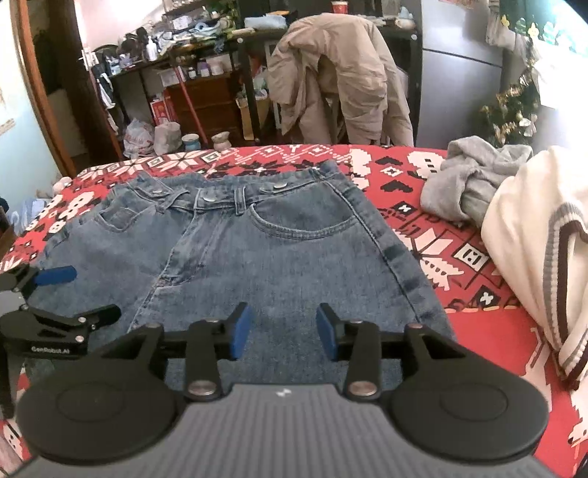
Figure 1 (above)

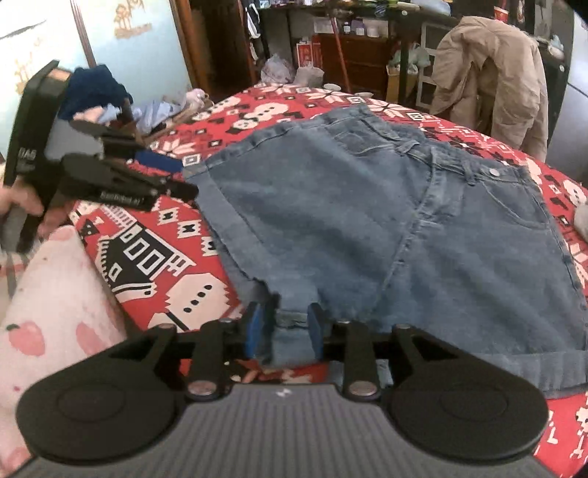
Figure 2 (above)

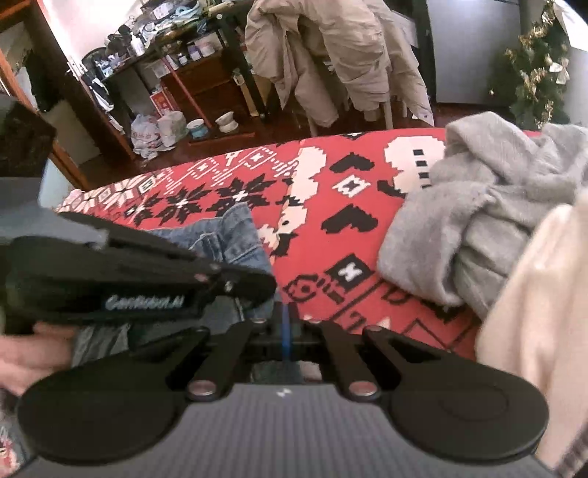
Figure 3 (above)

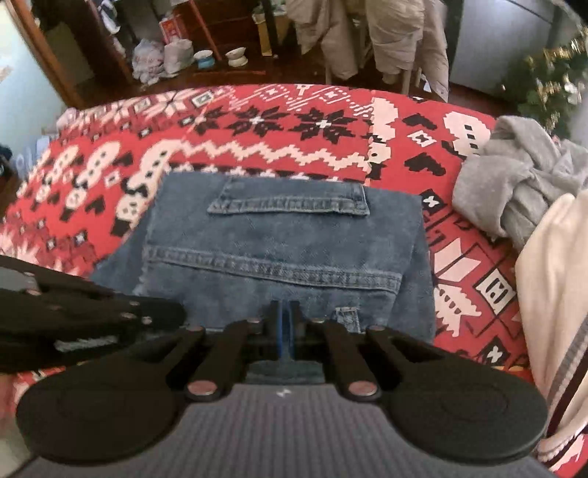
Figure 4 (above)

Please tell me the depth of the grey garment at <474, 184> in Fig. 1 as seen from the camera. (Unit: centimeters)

26.0 cm

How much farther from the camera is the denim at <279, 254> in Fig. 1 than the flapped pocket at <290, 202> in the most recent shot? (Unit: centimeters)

6.2 cm

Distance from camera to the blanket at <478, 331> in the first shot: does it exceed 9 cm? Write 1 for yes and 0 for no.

1

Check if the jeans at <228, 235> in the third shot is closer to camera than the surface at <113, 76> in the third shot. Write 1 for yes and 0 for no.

1

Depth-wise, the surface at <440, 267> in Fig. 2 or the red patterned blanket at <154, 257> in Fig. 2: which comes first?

The surface at <440, 267> in Fig. 2

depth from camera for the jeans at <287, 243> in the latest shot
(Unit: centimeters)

18.6 cm

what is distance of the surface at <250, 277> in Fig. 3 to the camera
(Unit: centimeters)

16.3 cm

